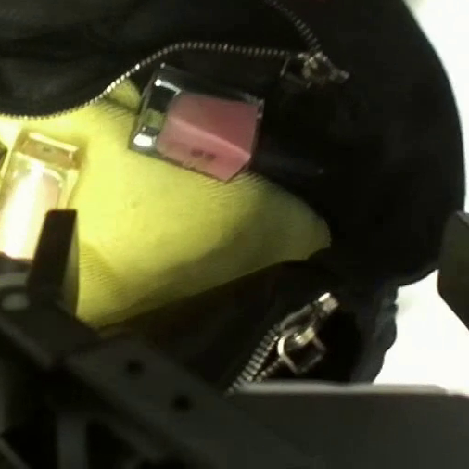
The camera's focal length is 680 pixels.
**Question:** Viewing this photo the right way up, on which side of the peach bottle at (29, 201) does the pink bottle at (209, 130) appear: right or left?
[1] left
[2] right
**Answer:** [2]

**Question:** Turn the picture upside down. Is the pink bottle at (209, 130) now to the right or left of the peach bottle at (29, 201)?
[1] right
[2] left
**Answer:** [2]

